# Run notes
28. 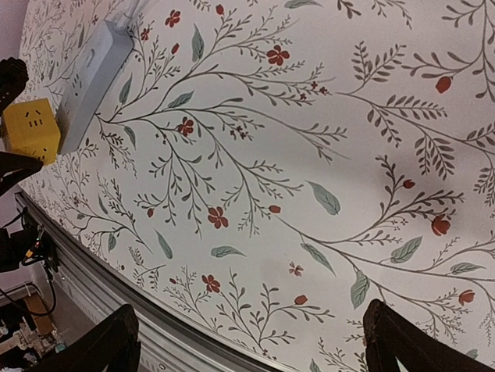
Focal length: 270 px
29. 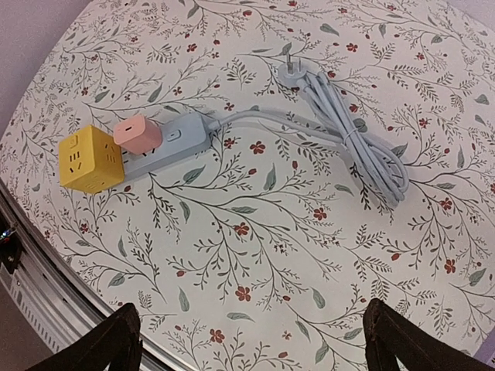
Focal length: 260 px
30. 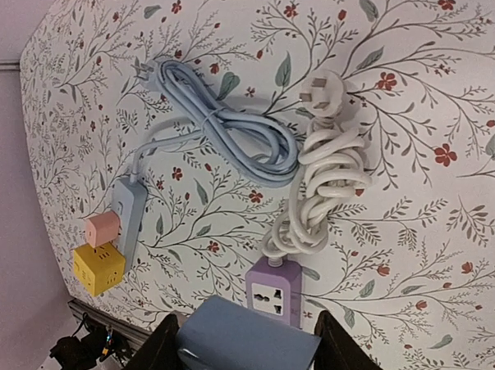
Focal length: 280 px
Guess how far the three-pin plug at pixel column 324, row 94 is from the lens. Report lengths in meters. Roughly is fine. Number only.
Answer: 0.19
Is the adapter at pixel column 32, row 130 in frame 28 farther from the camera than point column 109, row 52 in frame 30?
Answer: no
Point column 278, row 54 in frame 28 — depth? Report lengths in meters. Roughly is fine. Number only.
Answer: 0.15
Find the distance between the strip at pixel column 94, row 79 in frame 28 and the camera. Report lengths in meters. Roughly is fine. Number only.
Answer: 0.21
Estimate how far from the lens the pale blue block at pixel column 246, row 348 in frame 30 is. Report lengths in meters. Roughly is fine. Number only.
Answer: 0.08
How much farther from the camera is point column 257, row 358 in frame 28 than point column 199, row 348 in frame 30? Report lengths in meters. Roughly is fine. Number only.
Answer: 0.14
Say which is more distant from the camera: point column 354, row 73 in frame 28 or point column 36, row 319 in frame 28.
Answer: point column 36, row 319 in frame 28
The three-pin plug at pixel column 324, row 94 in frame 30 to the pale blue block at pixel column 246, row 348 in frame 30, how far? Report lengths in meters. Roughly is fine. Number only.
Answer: 0.17
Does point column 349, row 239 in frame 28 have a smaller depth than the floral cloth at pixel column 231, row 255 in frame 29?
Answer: yes
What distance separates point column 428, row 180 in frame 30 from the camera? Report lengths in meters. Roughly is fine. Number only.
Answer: 0.20
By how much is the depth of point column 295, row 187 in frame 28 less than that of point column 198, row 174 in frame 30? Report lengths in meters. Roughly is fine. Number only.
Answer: 0.14
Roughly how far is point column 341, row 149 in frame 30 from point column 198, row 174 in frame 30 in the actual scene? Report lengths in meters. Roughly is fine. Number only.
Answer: 0.17
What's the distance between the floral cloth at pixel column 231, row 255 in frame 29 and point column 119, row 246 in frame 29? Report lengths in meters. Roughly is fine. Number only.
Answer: 0.15
